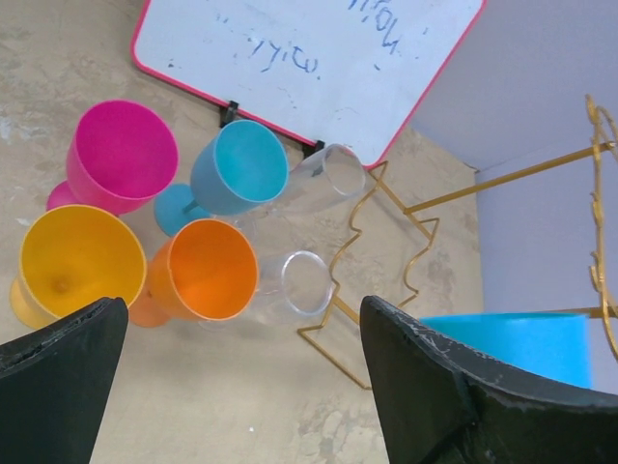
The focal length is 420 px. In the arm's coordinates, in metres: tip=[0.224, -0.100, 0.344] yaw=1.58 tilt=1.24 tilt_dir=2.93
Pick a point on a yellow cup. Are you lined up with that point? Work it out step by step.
Yellow cup: at (81, 260)
Where the gripper would land if lowered straight down: (67, 353)
Error right in the image ≈ -0.014 m, ignoring height (the point only appears right of the landing spot because of the viewpoint)
Error up in the image ≈ 0.073 m
Image right, in the arm's axes = (cos(yaw), sin(yaw)) = (cos(1.58), sin(1.58)) = (-0.009, 1.000)
Image up, in the arm's axes = (-sin(yaw), cos(yaw)) = (-1.000, -0.009)
Move = error right * image right + error up * image up = -0.014 * (-0.009, 1.000) + 0.073 * (-1.000, -0.009) = (-0.073, -0.015) m
Goal = tip + move = (0.224, -0.100) + (-0.073, -0.015) = (0.151, -0.115) m
Length of the move = sqrt((-0.073)^2 + (-0.015)^2) = 0.075 m
Lined up (within 0.02 m)? 0.075 >= 0.02, so no
